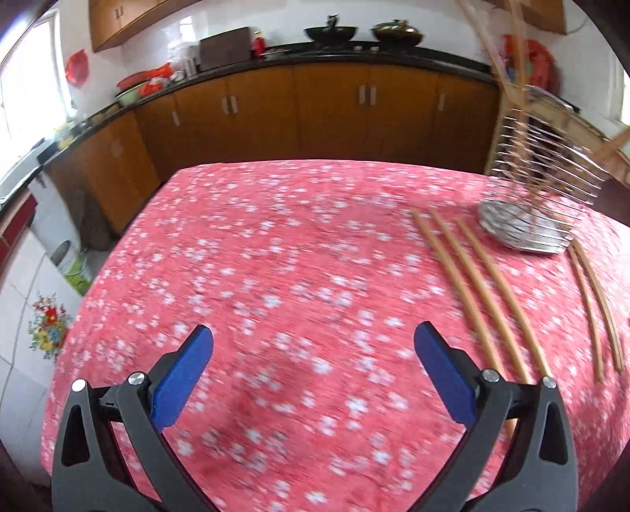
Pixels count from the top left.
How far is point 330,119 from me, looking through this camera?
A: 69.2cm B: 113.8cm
B
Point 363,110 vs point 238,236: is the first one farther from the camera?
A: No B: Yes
B
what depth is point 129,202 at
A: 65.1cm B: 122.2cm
B
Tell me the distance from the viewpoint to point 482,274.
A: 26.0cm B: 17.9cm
B
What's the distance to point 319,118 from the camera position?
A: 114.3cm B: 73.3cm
A
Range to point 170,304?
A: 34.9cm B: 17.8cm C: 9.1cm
B
